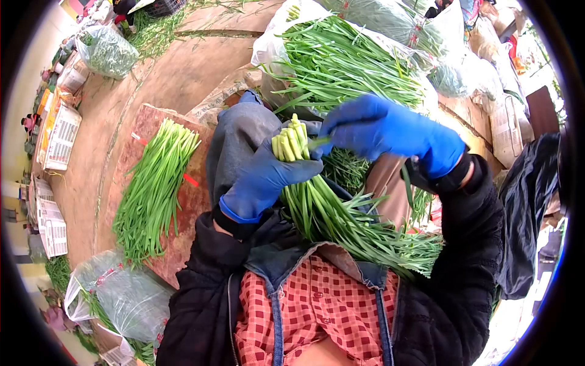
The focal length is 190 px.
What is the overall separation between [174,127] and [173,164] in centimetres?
9.7

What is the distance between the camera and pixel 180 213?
1.415 feet

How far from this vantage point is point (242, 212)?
0.772ft

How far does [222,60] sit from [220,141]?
0.806m

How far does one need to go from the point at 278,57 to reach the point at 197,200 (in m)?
0.422

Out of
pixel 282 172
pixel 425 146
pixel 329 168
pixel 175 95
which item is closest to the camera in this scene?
pixel 425 146

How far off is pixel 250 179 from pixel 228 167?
0.116 m

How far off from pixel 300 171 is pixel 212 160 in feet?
0.788

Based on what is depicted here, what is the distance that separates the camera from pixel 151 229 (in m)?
0.390

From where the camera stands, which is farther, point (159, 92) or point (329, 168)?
point (159, 92)

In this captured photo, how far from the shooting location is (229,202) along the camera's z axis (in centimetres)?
24.1

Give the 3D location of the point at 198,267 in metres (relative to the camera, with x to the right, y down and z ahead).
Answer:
(-0.136, 0.146, 0.236)

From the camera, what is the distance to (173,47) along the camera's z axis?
2.985 ft

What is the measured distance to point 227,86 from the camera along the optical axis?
827mm

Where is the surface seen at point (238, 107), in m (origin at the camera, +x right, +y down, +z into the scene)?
(-0.098, -0.127, 0.346)

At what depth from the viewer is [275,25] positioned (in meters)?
0.407

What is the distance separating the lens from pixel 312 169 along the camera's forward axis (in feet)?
0.734

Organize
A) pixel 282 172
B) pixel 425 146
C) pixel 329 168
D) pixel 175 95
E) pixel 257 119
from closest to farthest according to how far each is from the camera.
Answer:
pixel 425 146, pixel 282 172, pixel 257 119, pixel 329 168, pixel 175 95

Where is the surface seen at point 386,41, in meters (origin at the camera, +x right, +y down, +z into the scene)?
(0.348, -0.462, 0.470)

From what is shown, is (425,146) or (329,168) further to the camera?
(329,168)

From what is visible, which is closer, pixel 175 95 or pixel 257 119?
pixel 257 119

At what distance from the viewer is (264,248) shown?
32.6 cm

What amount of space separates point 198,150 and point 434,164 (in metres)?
0.490
